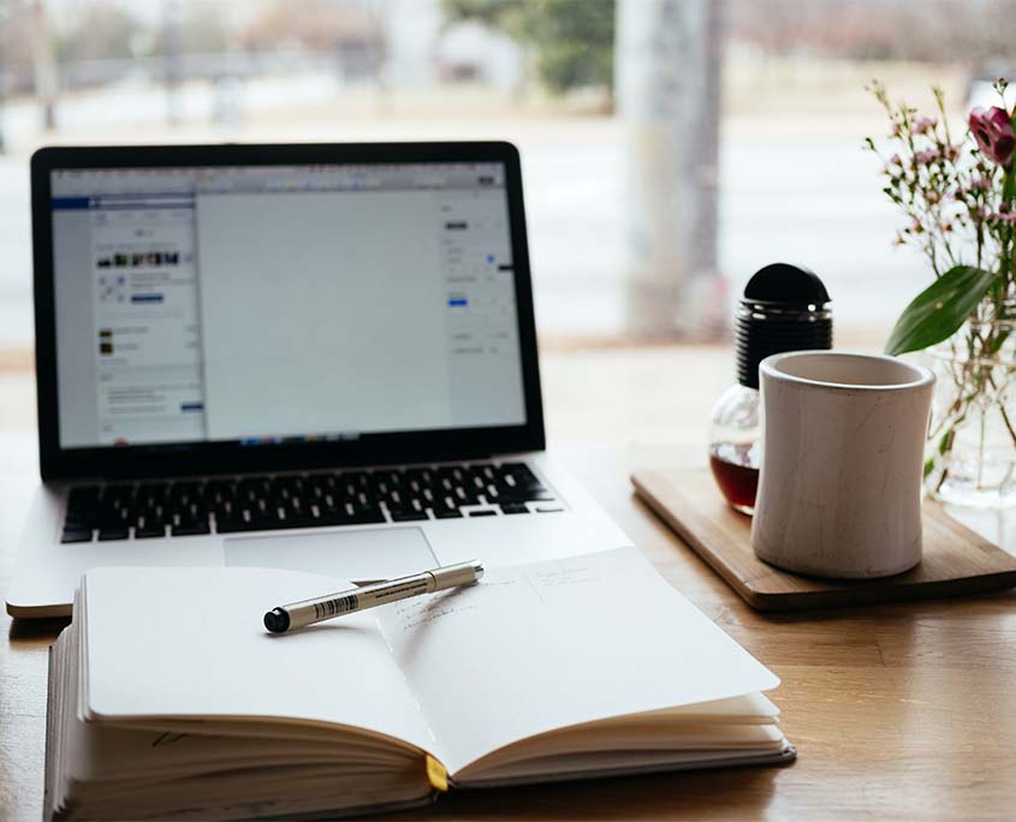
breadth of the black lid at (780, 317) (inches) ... 2.0
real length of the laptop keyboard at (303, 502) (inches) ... 9.7
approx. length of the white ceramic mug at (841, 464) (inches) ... 4.0
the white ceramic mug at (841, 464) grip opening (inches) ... 2.8
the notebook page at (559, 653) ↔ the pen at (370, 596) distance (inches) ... 3.4
